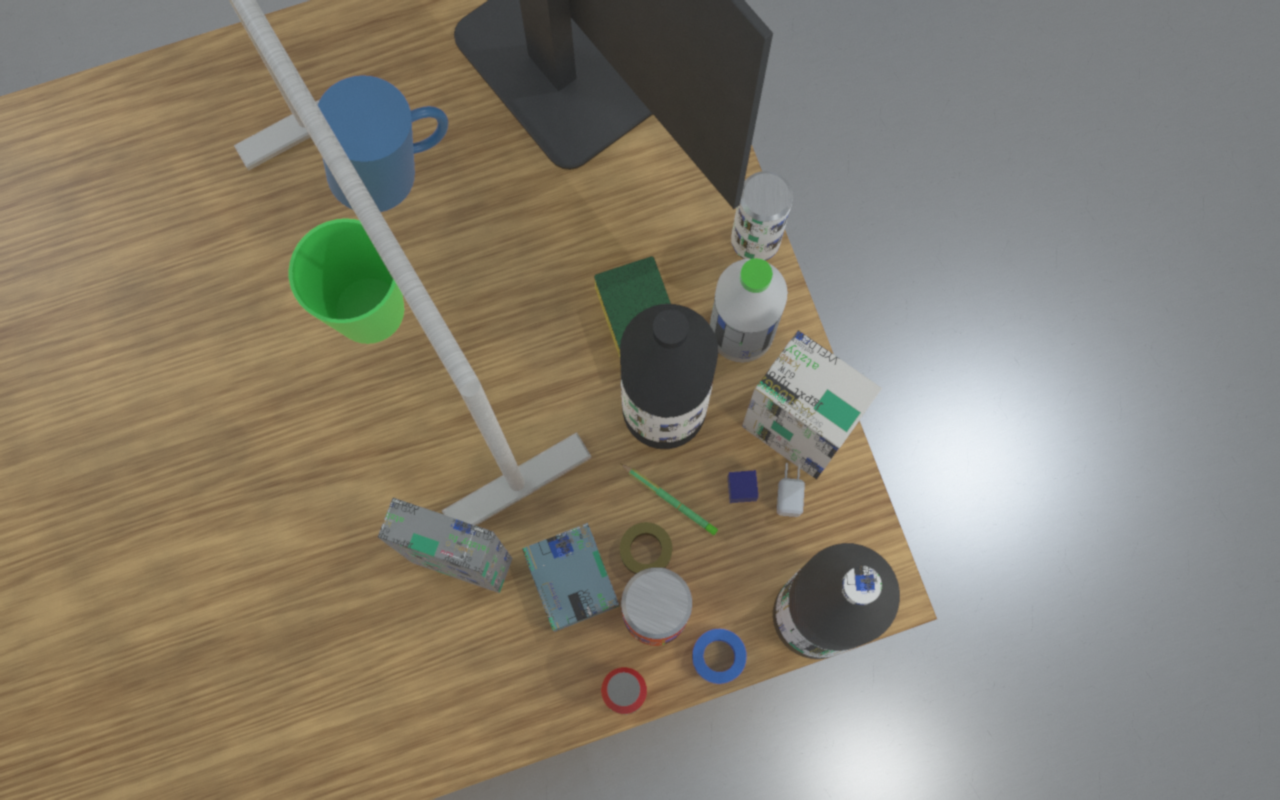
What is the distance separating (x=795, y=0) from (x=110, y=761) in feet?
5.492

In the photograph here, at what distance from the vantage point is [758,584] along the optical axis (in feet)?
4.772

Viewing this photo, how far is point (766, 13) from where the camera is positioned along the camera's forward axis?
2449 mm

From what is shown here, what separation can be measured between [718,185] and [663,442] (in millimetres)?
265

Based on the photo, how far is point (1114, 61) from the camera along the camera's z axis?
7.969ft

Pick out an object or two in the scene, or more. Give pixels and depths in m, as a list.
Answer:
- pen (670, 499): 1.466 m
- plug (790, 496): 1.447 m

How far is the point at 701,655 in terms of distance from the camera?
55.88 inches

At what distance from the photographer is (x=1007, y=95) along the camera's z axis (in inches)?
95.07

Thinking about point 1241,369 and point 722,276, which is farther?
point 1241,369

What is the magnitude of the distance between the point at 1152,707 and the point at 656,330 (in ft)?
4.479

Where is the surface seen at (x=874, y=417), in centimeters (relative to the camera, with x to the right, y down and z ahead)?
(37.6, 2.8, 228.8)

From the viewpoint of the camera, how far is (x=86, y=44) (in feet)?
7.985

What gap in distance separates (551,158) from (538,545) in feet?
1.391

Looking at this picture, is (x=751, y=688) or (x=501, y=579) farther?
(x=751, y=688)

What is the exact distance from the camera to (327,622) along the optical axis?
4.741ft

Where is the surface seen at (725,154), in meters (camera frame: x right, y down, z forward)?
(0.078, -0.224, 1.304)

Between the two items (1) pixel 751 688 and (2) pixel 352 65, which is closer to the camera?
(2) pixel 352 65

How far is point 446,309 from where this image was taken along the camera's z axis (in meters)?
1.520
